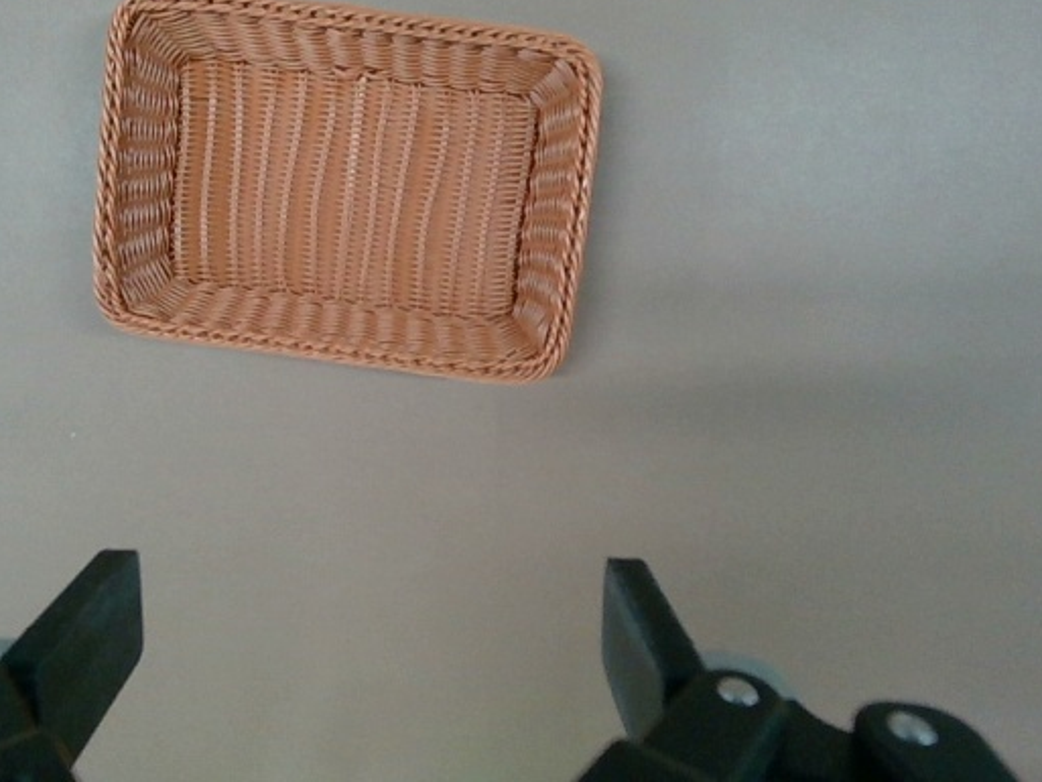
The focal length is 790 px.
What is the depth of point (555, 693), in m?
0.663
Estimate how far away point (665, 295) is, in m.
0.619
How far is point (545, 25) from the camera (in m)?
0.595
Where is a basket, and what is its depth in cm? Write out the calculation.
Pixel: (346, 183)
Edge pixels: (102, 152), (585, 215)
Size in the image = sqrt((585 - 102)^2 + (215 - 152)^2) = 487 px
True size: about 34.4 cm
Depth = focal length * true size / size in the image = 790 * 34.4 / 487 = 55.8 cm
